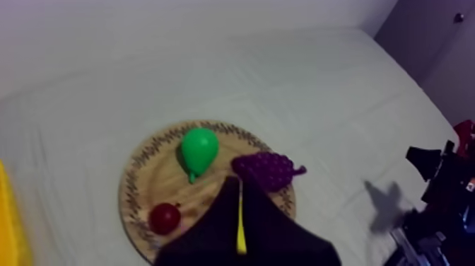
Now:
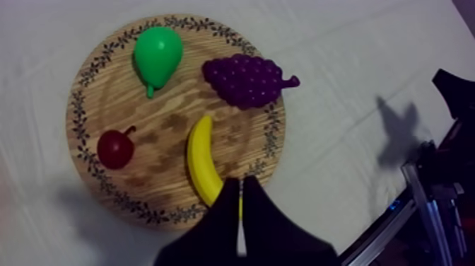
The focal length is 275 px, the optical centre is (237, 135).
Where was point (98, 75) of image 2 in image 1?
[149, 161]
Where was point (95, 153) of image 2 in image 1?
[145, 221]
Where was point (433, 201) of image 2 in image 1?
[422, 254]
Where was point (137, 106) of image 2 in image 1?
[180, 188]
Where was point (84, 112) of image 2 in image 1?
[136, 188]
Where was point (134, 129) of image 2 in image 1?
[179, 205]
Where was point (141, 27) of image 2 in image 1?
[183, 127]
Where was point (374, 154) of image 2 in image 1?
[367, 224]
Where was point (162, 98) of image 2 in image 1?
[200, 184]
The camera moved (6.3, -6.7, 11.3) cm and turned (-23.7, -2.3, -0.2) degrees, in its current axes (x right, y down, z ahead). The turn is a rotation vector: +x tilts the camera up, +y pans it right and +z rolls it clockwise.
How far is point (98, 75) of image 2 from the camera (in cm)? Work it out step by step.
Same point in image 1: (149, 161)
Lens distortion: too large to triangulate
Depth: about 37.0 cm
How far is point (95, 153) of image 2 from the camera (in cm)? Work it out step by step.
Same point in image 1: (145, 221)
Lens distortion: too large to triangulate
Depth: about 35.0 cm
